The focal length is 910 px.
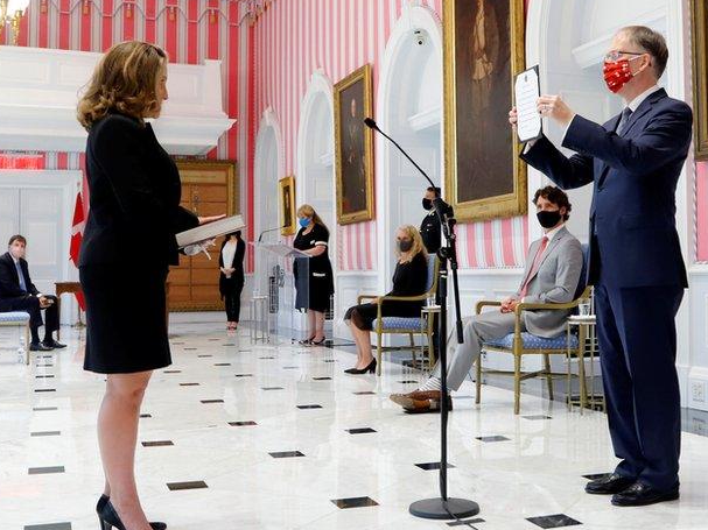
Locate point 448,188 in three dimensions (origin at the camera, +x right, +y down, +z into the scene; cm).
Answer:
(80, -66, 772)

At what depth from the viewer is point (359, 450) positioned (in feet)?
13.1

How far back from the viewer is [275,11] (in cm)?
1302

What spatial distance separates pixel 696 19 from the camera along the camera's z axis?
488cm

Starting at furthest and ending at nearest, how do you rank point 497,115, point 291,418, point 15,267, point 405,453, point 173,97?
point 173,97 > point 15,267 > point 497,115 > point 291,418 > point 405,453

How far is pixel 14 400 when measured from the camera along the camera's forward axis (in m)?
5.61

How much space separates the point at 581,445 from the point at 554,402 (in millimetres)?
1249

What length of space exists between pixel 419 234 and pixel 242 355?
2.33 metres

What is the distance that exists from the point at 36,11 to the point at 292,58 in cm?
421

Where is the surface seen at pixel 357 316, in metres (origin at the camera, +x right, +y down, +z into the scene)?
(0.03, 0.39, 6.85)

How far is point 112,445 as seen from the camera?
2559 millimetres

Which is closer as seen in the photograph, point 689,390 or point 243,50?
point 689,390

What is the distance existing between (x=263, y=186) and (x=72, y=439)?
9.96 m

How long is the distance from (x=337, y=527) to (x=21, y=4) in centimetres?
752

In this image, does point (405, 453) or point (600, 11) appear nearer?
point (405, 453)

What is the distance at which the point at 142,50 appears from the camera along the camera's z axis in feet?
8.31

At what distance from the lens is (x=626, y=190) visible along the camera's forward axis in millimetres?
3015

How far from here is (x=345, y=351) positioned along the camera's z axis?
28.3ft

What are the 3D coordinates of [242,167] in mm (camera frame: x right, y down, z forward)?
(-1786, -1562, 14367)

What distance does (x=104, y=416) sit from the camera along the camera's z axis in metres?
2.59

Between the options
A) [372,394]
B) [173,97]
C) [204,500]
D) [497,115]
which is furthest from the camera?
[173,97]

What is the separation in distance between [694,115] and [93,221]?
360cm

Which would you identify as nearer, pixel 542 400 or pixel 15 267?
pixel 542 400
